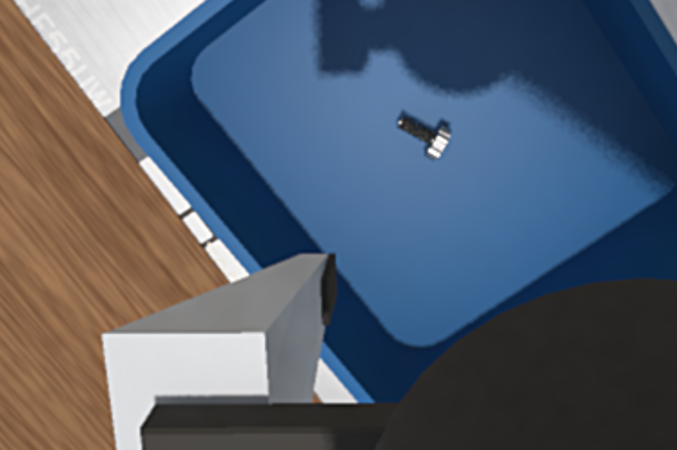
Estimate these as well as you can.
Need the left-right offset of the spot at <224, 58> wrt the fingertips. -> Something like 4.7 inches left.
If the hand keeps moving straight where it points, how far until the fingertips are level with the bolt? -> 8.2 inches ahead.
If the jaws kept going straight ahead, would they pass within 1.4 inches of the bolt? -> yes
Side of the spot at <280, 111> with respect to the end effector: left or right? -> Left!
